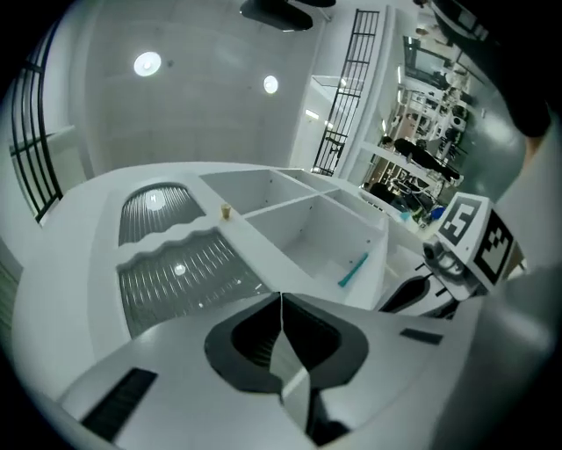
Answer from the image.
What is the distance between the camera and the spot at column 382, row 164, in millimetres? 4729
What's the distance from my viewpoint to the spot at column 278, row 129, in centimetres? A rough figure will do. 460
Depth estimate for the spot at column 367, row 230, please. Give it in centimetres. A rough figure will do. 46
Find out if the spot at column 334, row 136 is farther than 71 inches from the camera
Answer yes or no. Yes
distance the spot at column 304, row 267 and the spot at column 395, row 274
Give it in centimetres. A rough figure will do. 51
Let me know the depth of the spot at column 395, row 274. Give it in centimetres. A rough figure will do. 54
